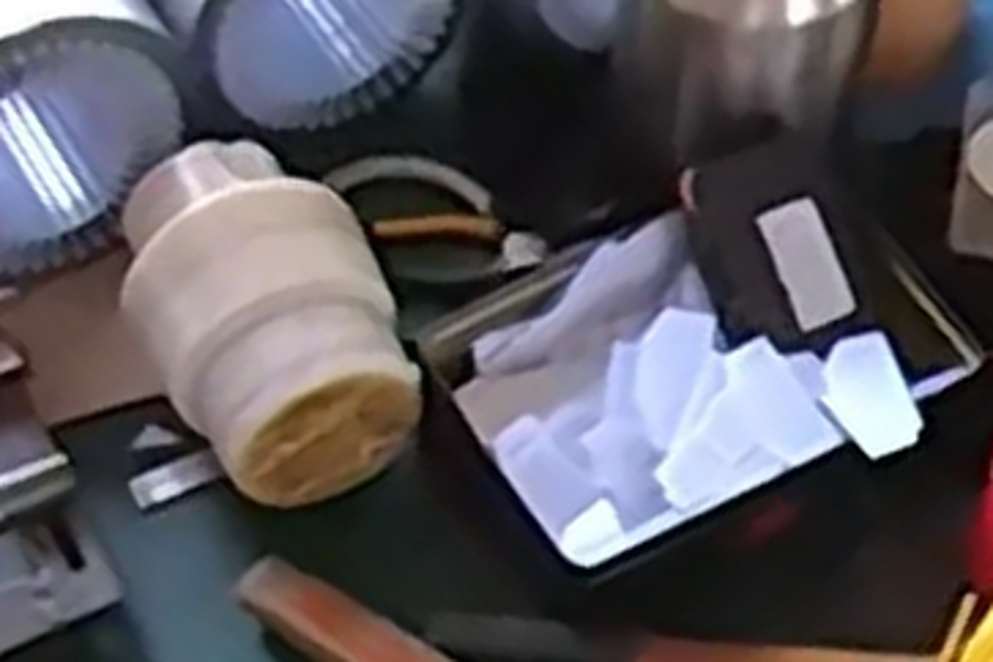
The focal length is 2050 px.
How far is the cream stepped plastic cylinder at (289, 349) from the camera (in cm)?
91.4
